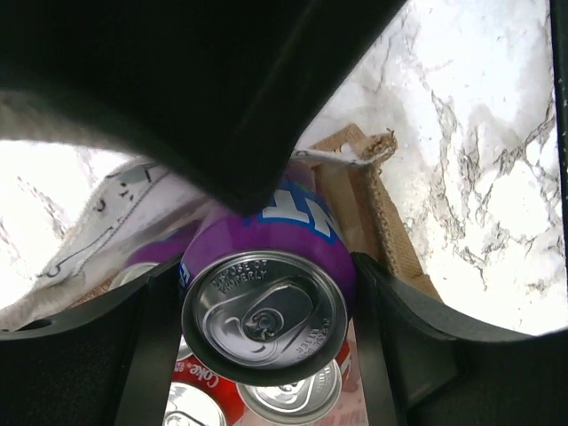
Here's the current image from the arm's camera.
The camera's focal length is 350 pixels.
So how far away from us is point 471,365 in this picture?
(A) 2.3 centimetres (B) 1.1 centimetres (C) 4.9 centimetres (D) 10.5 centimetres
C

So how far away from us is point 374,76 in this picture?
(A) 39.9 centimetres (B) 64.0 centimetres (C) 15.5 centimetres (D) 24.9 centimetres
D

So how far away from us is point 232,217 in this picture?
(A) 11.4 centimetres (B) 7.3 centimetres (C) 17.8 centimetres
A

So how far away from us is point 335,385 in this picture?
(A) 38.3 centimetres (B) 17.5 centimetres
B

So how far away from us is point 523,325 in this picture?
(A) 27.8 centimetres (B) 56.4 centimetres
A

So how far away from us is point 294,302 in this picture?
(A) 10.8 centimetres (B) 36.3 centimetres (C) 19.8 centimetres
A

